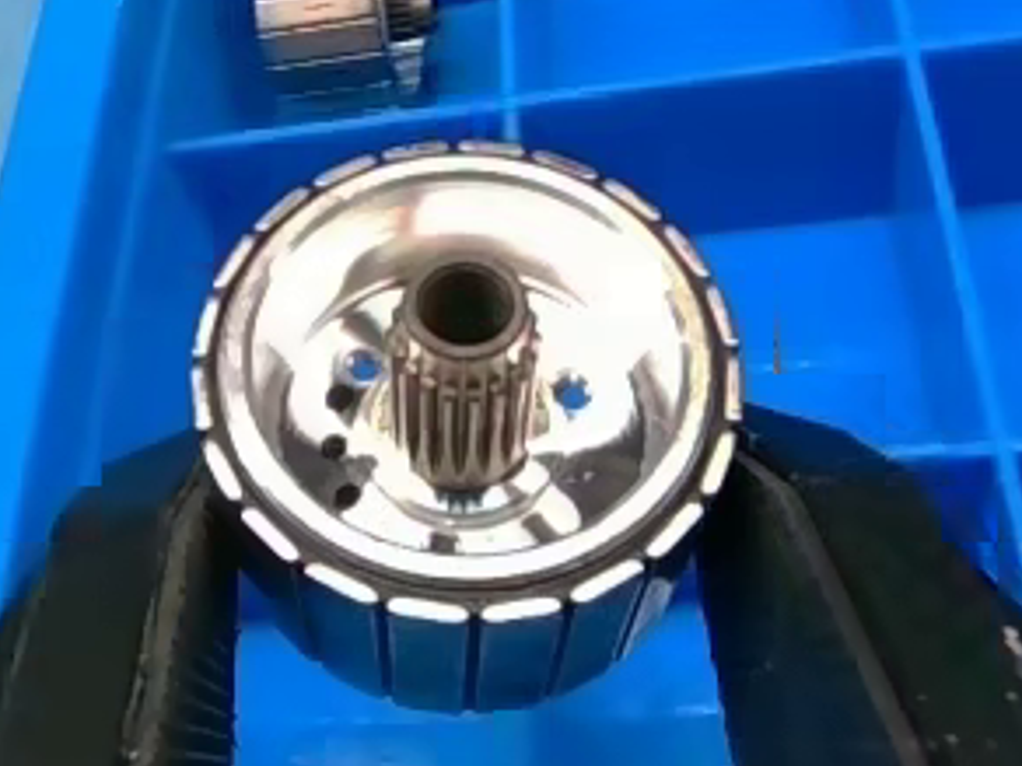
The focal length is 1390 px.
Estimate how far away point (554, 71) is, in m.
0.230
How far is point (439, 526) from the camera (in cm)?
9.2
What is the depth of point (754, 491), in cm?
8.8
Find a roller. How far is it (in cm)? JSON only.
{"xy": [467, 421], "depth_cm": 9.0}
